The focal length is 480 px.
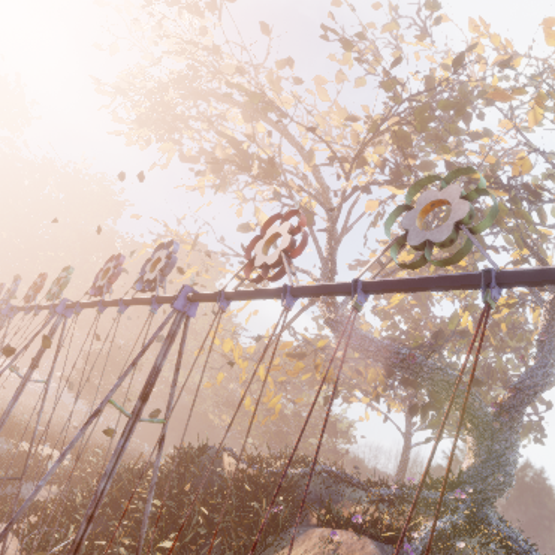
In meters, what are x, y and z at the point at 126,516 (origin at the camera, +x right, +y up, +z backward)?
(-4.67, -7.39, -15.01)

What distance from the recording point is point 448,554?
13.8m

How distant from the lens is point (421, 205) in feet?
16.1

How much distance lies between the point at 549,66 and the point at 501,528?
68.0 ft

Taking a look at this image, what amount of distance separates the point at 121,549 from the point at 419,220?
12518mm

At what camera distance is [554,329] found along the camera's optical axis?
19989 millimetres

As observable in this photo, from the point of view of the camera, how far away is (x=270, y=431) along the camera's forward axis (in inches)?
1937

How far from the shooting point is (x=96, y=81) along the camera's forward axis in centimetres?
2824

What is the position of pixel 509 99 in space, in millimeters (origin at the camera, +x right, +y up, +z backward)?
(7884, 6067, -16038)

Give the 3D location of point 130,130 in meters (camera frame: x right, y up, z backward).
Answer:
(-8.75, 8.80, -28.65)

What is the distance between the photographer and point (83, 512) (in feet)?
52.7

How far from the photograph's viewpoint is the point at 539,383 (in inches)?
730

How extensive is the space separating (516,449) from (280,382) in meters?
15.8

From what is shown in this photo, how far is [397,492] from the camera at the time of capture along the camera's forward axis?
1759 centimetres

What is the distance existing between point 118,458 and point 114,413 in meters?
64.0

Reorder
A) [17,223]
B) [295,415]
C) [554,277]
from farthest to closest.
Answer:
[17,223], [295,415], [554,277]

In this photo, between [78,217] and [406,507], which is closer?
[406,507]

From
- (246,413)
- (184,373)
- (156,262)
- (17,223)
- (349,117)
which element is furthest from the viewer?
(17,223)

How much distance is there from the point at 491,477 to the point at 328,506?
6808 millimetres

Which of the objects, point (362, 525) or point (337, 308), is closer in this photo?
point (362, 525)

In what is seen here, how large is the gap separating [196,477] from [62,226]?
70.5m

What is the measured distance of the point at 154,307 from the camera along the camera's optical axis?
27.6ft
